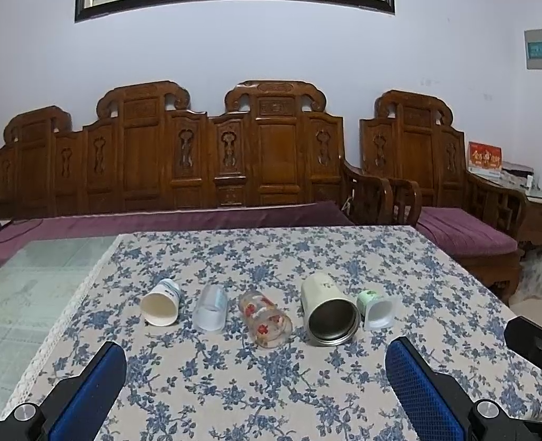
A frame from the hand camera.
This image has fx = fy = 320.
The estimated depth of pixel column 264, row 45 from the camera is 5 feet.
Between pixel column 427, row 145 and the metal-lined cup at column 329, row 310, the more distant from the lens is pixel column 427, row 145.
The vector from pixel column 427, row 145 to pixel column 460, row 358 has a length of 5 feet.
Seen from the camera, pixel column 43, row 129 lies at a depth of 5 feet.
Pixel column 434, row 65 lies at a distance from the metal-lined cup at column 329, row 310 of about 6 feet.
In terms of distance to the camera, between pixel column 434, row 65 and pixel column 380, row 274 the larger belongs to pixel column 434, row 65.
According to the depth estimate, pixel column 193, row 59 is 5 feet from the camera.
